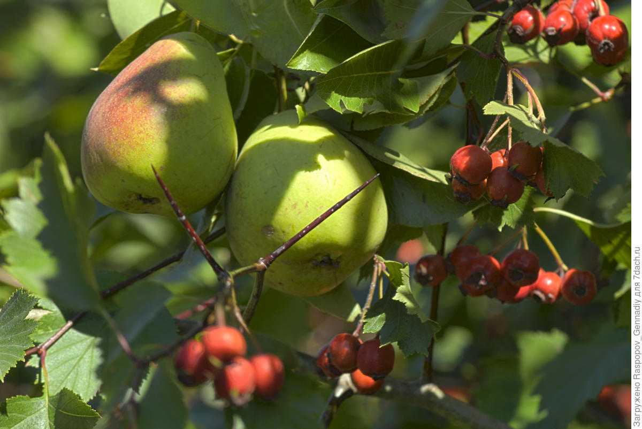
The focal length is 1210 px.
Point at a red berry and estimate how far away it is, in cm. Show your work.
Location: (607, 40)
Opposite edges: (605, 15), (610, 64)
Size in pixels = sqrt((610 - 605)**2 + (64 - 15)**2) = 49 px
Real size ~ 1.7 cm
Distance from the camera = focal length * real size / size in pixels = 1210 * 1.7 / 49 = 42.0 cm
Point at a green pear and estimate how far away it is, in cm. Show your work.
Location: (298, 198)
Opposite edges: (273, 115), (330, 289)
Size in pixels = sqrt((330 - 273)**2 + (289 - 115)**2) = 183 px
Real size ~ 5.7 cm
Distance from the camera = focal length * real size / size in pixels = 1210 * 5.7 / 183 = 37.7 cm
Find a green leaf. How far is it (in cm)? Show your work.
Location: (554, 153)
Opposite edges: (491, 101), (591, 190)
Size in pixels = sqrt((591 - 491)**2 + (190 - 101)**2) = 134 px
Real size ~ 3.9 cm
Distance from the camera = focal length * real size / size in pixels = 1210 * 3.9 / 134 = 35.2 cm
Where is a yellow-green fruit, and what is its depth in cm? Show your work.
Location: (161, 130)
Opposite edges: (125, 210), (203, 39)
Size in pixels = sqrt((203 - 125)**2 + (210 - 39)**2) = 188 px
Real size ~ 5.8 cm
Distance from the camera = focal length * real size / size in pixels = 1210 * 5.8 / 188 = 37.3 cm
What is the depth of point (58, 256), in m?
0.316
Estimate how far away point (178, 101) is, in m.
0.376
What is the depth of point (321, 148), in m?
0.377
